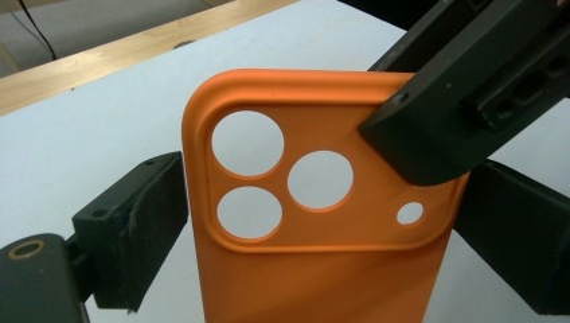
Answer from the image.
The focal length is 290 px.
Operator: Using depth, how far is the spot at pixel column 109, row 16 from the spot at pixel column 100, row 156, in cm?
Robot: Roughly 198.3 centimeters
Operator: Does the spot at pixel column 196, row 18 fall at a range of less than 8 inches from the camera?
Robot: No
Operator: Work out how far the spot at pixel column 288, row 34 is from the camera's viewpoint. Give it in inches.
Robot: Roughly 15.6 inches
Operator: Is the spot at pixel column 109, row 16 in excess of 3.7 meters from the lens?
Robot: No
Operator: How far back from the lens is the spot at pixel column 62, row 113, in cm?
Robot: Roughly 27.4 centimeters
